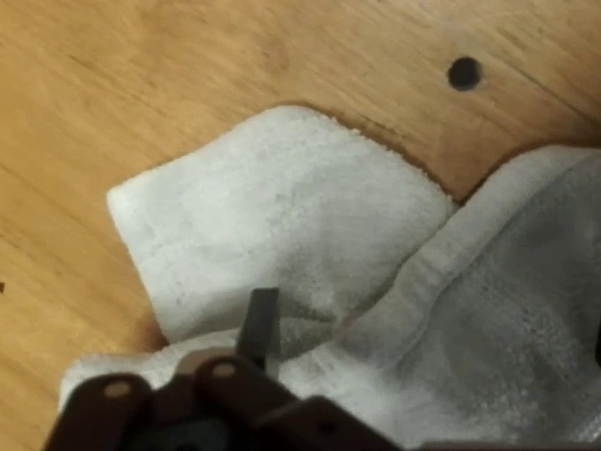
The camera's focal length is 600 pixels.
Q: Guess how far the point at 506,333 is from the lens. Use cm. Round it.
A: 16
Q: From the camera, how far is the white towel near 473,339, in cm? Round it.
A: 17
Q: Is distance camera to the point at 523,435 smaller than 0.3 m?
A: yes
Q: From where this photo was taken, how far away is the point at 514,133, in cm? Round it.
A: 17
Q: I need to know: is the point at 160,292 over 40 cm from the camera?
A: no
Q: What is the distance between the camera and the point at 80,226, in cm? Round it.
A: 21
